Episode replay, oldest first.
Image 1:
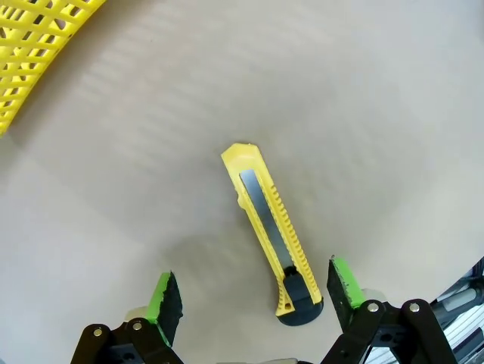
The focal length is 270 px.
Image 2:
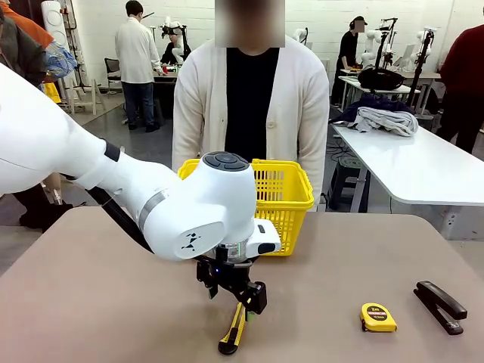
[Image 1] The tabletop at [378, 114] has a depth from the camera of 16 cm.
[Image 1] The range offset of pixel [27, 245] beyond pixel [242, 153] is 4 cm.
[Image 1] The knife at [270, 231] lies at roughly 17 cm from the camera.
